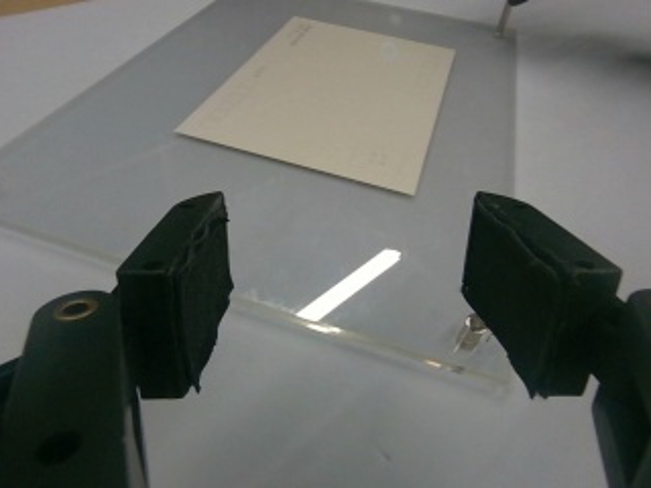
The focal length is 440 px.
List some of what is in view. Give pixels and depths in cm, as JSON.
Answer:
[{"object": "short post", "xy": [470, 334], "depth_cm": 16.4}]

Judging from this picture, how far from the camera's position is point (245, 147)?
0.23 meters

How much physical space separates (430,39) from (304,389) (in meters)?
0.31

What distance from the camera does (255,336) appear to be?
0.511 ft

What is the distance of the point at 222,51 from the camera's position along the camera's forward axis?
1.024 ft

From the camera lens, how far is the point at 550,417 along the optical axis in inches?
5.67

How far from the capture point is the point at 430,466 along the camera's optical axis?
0.429ft

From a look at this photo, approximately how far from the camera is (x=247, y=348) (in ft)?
0.50

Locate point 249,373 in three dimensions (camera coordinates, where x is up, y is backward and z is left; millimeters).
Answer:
(-43, -146, 25)

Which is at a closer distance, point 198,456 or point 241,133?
point 198,456

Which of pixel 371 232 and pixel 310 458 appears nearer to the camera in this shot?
pixel 310 458

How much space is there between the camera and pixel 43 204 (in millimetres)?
193

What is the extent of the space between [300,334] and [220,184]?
92 mm

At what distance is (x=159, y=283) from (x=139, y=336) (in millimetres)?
11

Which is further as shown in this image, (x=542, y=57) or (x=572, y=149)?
(x=542, y=57)

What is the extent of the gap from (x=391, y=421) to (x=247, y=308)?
0.211 ft

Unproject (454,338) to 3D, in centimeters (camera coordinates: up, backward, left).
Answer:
(-3.5, -16.2, -4.7)

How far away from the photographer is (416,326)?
16.4 cm
